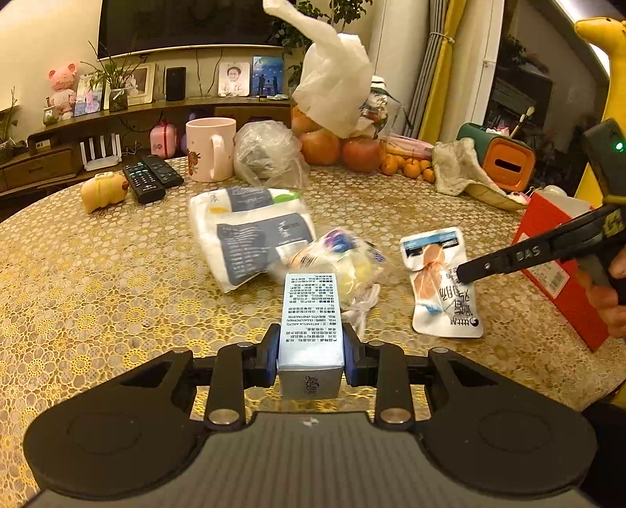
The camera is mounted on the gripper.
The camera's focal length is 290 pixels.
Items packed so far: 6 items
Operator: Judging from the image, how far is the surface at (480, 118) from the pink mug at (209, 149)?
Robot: about 166.5 cm
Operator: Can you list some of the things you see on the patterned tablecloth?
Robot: Mug, remotes, fruit, plastic bags, packets, boxes
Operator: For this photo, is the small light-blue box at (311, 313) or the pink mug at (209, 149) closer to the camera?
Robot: the small light-blue box
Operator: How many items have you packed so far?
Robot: 6 items
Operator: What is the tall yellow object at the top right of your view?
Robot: It is a yellow giraffe figure.
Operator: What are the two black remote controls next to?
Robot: They are next to the mug, on the table.
